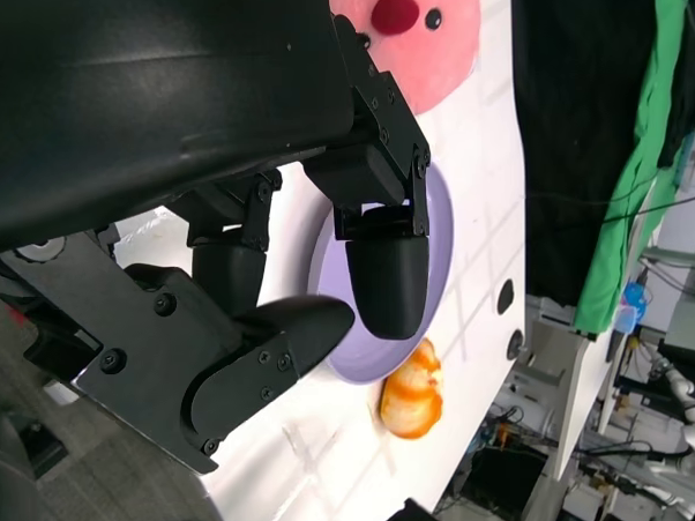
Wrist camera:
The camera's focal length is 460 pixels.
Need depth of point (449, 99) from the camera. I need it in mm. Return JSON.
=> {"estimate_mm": 446}
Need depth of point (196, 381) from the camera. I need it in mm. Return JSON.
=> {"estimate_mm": 87}
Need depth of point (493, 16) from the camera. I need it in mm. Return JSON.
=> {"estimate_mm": 470}
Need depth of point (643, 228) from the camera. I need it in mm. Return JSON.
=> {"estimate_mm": 1122}
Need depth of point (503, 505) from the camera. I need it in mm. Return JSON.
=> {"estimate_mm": 2455}
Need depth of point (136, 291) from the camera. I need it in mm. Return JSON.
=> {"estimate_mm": 79}
